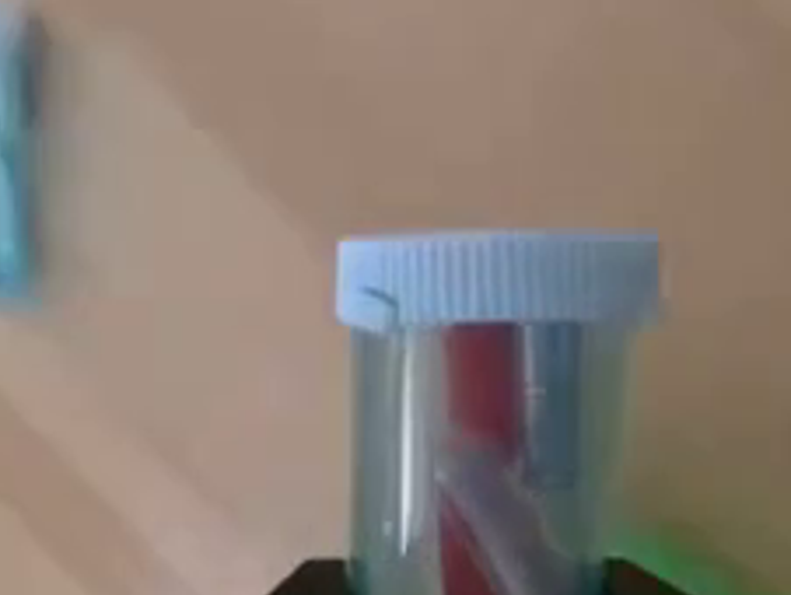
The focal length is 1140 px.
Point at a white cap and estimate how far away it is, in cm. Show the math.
Position in the image: (460, 278)
Edge pixels: (336, 284), (658, 275)
Size in the image = sqrt((658 - 336)^2 + (284 - 275)^2) = 322 px
True size: about 2.6 cm
Depth = focal length * true size / size in the image = 1140 * 2.6 / 322 = 9.2 cm
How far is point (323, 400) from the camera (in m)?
0.26
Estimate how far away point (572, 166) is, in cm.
22.1
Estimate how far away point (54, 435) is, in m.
0.29
